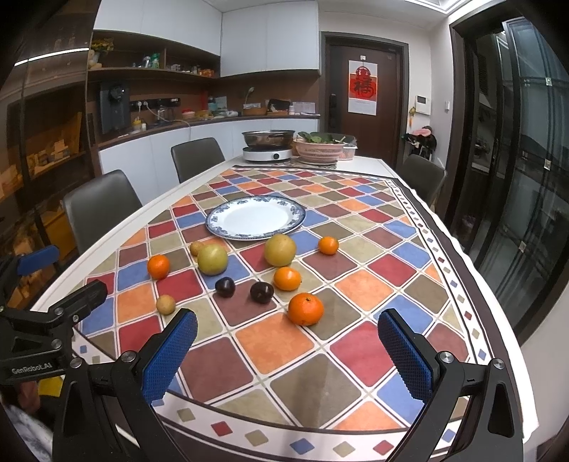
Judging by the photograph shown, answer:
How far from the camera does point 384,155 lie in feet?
7.468

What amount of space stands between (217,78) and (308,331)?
2.512m

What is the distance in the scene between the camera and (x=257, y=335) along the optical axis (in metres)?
0.237

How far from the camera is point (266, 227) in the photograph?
1.462 feet

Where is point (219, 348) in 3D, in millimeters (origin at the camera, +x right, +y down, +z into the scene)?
(-76, 116, 218)

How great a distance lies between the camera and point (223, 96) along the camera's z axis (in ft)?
6.712

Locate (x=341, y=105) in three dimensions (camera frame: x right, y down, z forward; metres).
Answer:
(0.616, -1.586, 2.080)

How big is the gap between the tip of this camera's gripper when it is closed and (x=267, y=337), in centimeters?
12.8

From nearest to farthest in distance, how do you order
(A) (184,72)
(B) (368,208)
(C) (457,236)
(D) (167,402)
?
(D) (167,402) → (B) (368,208) → (A) (184,72) → (C) (457,236)

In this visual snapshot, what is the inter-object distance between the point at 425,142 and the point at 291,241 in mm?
2180

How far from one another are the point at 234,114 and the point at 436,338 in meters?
2.509

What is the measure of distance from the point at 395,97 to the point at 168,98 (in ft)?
7.824

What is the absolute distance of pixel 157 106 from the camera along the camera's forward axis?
1.331 metres

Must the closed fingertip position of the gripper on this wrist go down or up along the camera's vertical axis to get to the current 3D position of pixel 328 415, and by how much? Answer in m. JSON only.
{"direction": "down", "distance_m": 0.121}

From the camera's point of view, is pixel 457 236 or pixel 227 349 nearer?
pixel 227 349

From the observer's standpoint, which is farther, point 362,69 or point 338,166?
point 362,69

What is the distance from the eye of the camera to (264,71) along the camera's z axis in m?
1.645

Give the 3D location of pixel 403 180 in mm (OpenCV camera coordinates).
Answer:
(497, -279, 825)

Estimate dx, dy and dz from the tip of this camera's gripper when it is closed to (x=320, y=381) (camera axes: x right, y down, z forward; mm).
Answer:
(31, 100, 58)

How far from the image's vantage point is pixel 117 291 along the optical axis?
27.8 centimetres

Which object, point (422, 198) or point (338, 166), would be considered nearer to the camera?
point (422, 198)

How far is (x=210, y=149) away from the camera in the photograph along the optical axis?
3.693ft

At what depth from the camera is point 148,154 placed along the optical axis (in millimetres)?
1040

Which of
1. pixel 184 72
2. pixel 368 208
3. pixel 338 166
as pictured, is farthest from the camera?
pixel 184 72

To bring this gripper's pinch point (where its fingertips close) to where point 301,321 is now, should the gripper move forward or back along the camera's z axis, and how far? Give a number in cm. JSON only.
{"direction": "forward", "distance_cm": 10.6}

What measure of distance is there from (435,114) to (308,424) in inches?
101.39

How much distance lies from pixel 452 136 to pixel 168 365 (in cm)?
220.1
